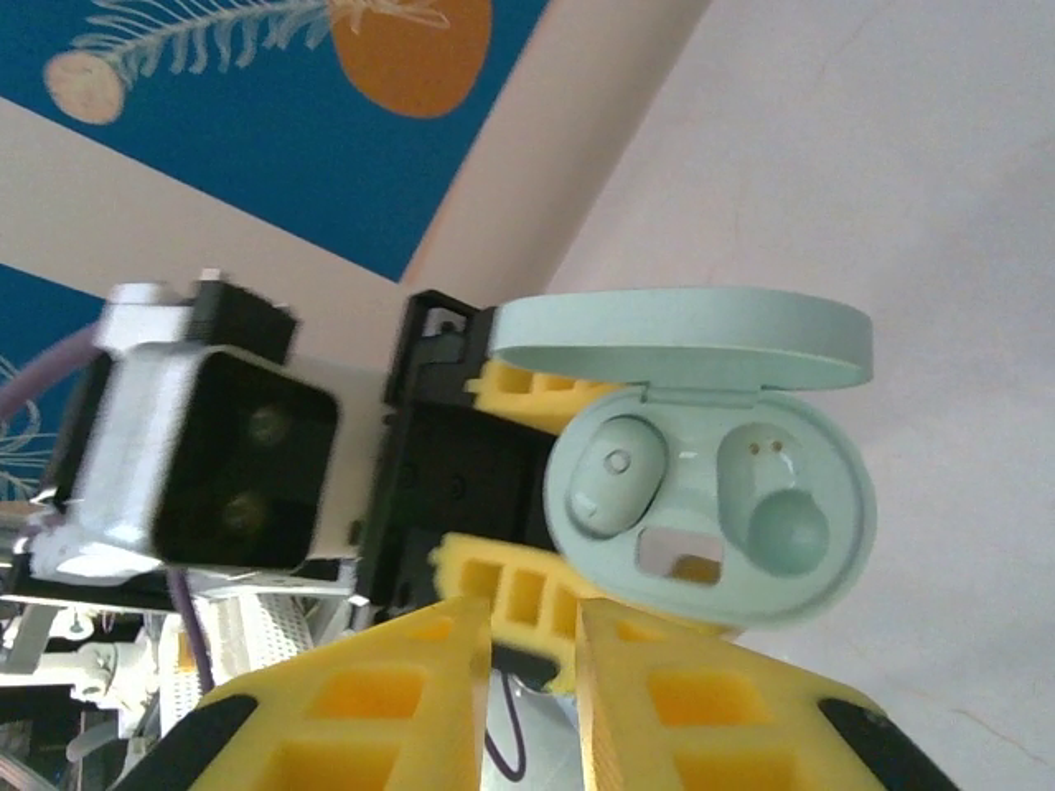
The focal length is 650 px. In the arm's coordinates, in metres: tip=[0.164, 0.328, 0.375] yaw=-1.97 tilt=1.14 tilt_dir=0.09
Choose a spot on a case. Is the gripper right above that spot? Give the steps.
Case: pixel (742, 473)
Going straight down, the gripper lands at: (1045, 694)
Error right in the picture ≈ 0.021 m (as if seen from straight overhead; perspective puts the point's pixel left of the landing spot)
Error up in the picture ≈ 0.025 m
Picture right, in the arm's axes = (cos(yaw), sin(yaw)) = (cos(-1.97), sin(-1.97)) = (-0.389, -0.921)
Picture up, in the arm's axes = (-sin(yaw), cos(yaw)) = (0.921, -0.389)
Move = error right · picture right + error up · picture up = 0.021 · (-0.389, -0.921) + 0.025 · (0.921, -0.389) = (0.015, -0.029) m
Goal = tip + move = (0.164, 0.328) + (0.015, -0.029) = (0.179, 0.299) m
Distance to move = √(0.015² + (-0.029)²) = 0.033 m
Lined up (within 0.02 m)? 0.033 ≥ 0.02, so no
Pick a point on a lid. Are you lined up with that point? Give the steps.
Lid: pixel (701, 338)
Going straight down, the gripper lands at: (1045, 694)
Error right in the picture ≈ 0.036 m (as if seen from straight overhead; perspective puts the point's pixel left of the landing spot)
Error up in the picture ≈ 0.031 m
Picture right, in the arm's axes = (cos(yaw), sin(yaw)) = (cos(-1.97), sin(-1.97)) = (-0.389, -0.921)
Picture up, in the arm's axes = (-sin(yaw), cos(yaw)) = (0.921, -0.389)
Move = error right · picture right + error up · picture up = 0.036 · (-0.389, -0.921) + 0.031 · (0.921, -0.389) = (0.015, -0.045) m
Goal = tip + move = (0.164, 0.328) + (0.015, -0.045) = (0.179, 0.283) m
Distance to move = √(0.015² + (-0.045)²) = 0.047 m
Lined up (within 0.02 m)? 0.047 ≥ 0.02, so no
